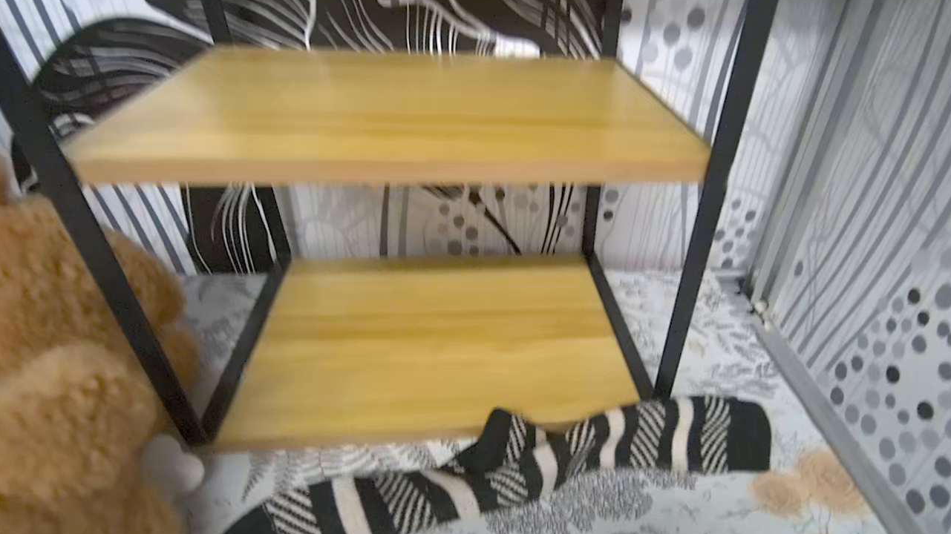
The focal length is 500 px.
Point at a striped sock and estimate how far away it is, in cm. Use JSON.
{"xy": [514, 474], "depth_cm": 28.0}
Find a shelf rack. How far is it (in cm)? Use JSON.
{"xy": [390, 119], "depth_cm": 26.3}
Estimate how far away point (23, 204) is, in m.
0.25
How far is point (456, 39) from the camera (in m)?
0.43
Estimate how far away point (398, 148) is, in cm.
23.6
